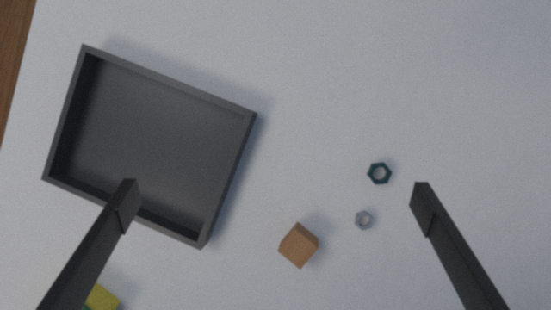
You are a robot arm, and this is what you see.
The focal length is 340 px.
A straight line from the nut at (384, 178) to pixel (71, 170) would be 321 millimetres long.
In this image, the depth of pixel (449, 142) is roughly 316 millimetres.
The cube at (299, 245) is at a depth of 316 millimetres.
